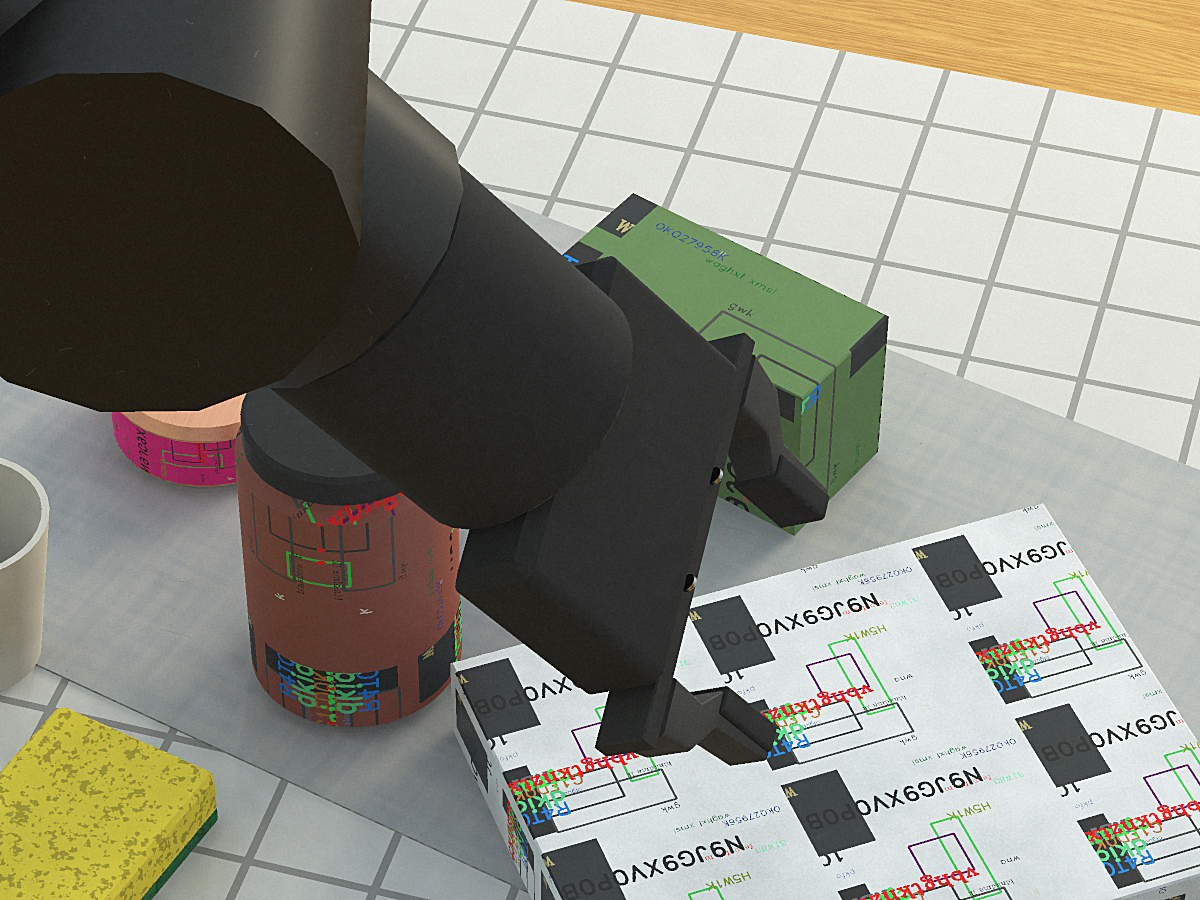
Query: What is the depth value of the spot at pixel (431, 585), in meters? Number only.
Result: 1.47
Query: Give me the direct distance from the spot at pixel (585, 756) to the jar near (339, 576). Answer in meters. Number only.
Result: 0.12
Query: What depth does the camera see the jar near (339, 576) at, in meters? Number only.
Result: 1.45
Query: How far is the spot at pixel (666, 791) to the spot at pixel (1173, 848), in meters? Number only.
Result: 0.19
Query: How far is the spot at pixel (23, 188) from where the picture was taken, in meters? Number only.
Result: 0.85
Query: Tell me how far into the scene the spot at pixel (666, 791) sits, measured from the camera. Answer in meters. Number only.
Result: 1.44
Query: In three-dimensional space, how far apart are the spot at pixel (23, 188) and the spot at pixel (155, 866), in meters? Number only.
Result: 0.64
